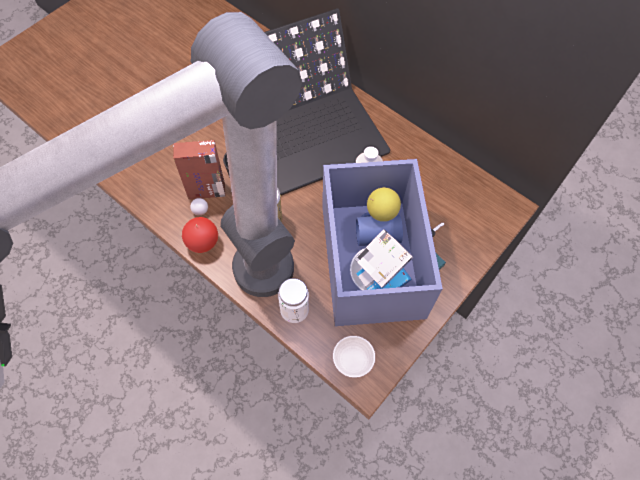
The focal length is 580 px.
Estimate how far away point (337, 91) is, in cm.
152.3
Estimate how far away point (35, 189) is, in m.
0.767
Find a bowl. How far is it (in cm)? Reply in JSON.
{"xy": [354, 356], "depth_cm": 121.1}
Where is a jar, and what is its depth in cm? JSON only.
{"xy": [293, 300], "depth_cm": 115.3}
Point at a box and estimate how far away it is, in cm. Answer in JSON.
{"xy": [199, 169], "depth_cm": 128.0}
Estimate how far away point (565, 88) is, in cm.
114.9
